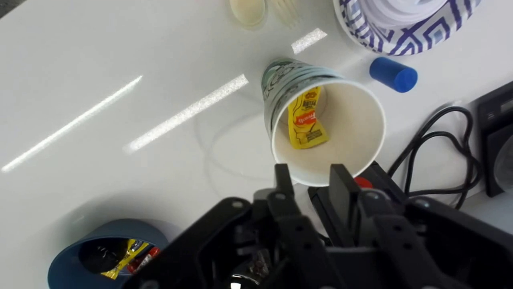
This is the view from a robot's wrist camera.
Prompt: To centre the blue cap at [390, 72], which direction would be productive to pan, right or left?
Response: right

Prompt: Spin the picture a full turn in its own plane. Which side of the blue cap at [390, 72] is the yellow packet at [307, 131] on then, left or right?
Response: left

Prompt: Someone behind the camera has a finger on the yellow packet at [307, 131]. Should I tell them to slide it left or right to reach the blue cylinder at [68, 274]?
Response: left

Prompt: Want the patterned bowl at [406, 40] closer to the image centre? Push it from which side, left or right?
Response: right

